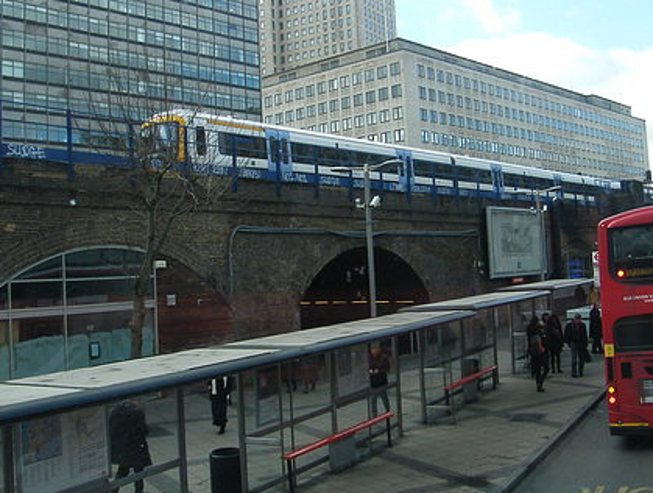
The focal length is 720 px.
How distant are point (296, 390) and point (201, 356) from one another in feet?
5.47

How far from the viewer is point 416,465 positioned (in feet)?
35.8

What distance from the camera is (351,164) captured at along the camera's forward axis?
26761 mm

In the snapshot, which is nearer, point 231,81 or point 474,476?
point 474,476

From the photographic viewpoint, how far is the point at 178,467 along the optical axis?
8.49 m

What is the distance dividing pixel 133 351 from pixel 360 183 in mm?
11732

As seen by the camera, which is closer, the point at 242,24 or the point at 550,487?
the point at 550,487

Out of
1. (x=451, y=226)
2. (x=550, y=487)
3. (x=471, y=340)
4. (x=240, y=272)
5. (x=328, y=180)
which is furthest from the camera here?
(x=451, y=226)

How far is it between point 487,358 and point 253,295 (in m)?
6.43

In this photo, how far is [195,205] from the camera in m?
16.8

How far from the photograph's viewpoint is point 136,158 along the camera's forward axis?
1611cm

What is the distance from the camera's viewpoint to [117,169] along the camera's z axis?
54.5ft

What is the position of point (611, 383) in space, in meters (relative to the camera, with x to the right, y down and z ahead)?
(4.30, 2.05, 10.73)

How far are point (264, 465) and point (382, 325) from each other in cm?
395

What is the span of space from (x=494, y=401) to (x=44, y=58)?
55459 millimetres

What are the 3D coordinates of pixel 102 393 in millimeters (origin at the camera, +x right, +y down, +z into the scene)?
(-2081, 1363, 6863)

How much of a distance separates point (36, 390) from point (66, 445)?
0.62 meters

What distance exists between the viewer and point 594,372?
19716 millimetres

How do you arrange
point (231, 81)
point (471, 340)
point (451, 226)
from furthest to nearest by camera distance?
1. point (231, 81)
2. point (451, 226)
3. point (471, 340)

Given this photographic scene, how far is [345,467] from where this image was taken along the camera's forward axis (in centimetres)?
1098

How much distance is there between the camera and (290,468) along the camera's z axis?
32.0ft

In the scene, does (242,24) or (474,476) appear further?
(242,24)

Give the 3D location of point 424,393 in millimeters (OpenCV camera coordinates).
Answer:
(1906, 2840, 13951)
